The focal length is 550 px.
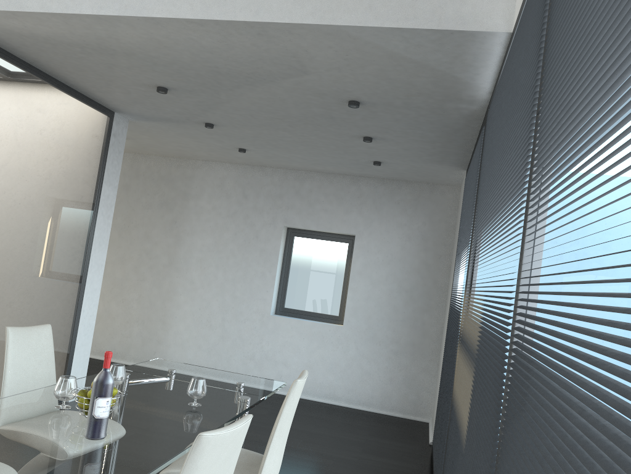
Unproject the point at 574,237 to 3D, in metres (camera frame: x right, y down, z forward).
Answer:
(0.45, 0.00, 0.95)

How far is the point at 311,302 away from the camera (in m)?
6.77

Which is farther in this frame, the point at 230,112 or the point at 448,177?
the point at 448,177

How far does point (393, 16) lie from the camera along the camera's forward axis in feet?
8.69

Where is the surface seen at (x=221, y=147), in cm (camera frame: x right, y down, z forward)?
(-104, -98, 604)

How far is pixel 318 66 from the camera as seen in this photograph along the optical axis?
129 inches

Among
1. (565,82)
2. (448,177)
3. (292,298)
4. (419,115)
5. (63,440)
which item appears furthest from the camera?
(292,298)

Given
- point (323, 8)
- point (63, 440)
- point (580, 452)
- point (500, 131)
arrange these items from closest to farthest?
point (580, 452) < point (63, 440) < point (500, 131) < point (323, 8)

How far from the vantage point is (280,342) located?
659 centimetres

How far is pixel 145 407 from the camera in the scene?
2575mm

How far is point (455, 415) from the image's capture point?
2.91 metres

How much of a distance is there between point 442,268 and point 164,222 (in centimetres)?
352

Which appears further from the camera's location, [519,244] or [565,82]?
[519,244]

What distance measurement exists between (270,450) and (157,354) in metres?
4.71

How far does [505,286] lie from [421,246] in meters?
4.72

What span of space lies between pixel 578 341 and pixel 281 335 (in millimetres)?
5896

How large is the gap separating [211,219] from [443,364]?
11.4ft

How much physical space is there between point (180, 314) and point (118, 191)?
1846mm

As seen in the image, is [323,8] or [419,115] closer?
[323,8]

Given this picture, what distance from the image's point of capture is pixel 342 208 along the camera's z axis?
6.59 m

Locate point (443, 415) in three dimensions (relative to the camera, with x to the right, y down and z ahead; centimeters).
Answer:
(94, 131, 402)

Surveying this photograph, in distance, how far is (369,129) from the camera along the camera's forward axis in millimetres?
4471

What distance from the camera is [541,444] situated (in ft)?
3.26
